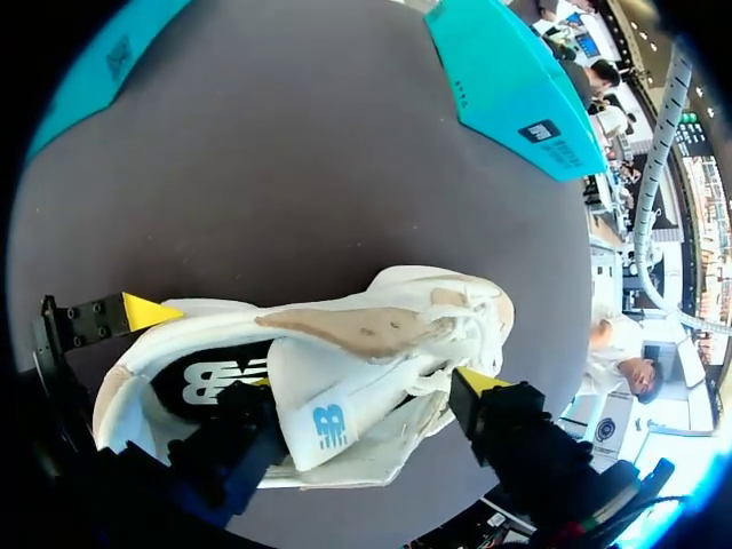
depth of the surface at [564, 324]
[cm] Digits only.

41.3

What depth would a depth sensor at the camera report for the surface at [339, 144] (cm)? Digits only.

17.7

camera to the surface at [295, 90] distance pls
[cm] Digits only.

15.4

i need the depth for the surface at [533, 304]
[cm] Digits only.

32.6

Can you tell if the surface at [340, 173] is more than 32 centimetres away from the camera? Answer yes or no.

no

